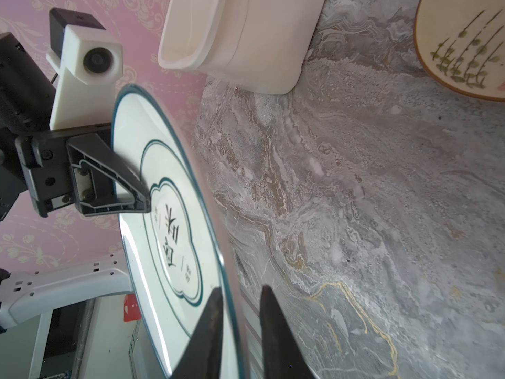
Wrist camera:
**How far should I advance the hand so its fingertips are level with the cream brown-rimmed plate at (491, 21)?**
About 177 mm, forward only.

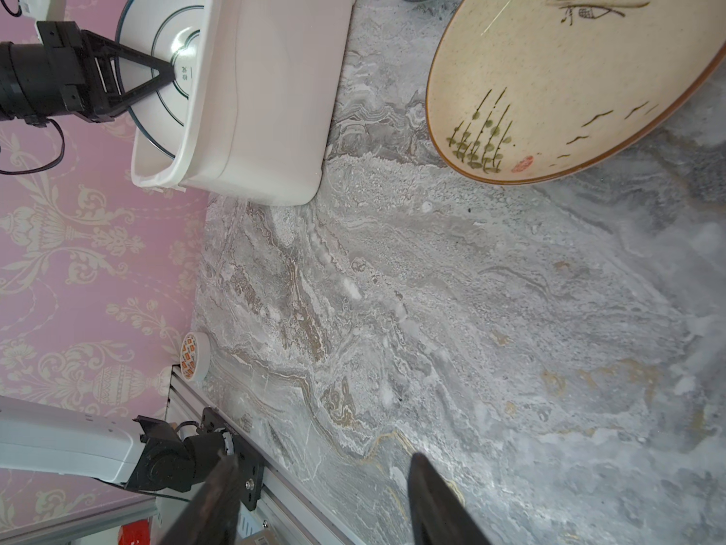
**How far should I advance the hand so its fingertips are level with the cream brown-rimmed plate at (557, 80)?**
About 212 mm, forward only.

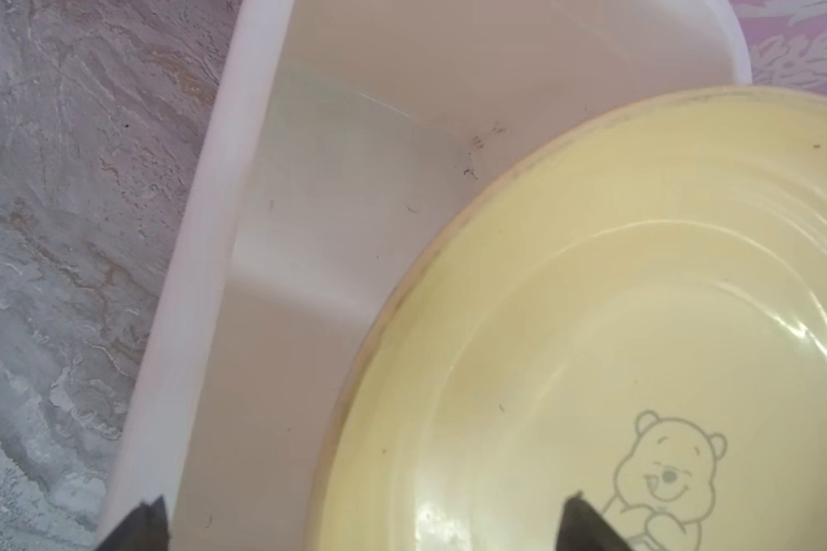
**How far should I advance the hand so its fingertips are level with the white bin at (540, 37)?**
About 248 mm, forward only.

